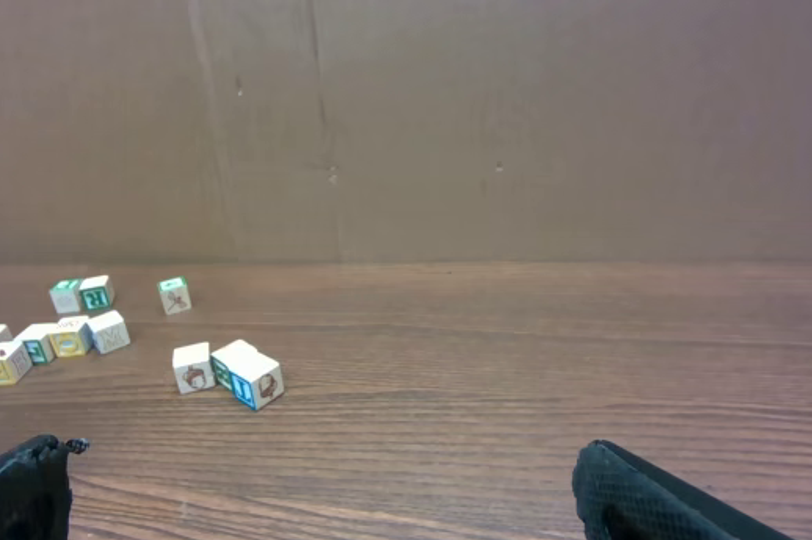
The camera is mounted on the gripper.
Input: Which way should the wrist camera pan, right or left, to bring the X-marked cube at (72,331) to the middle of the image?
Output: left
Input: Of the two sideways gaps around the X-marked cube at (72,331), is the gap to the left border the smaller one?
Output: yes
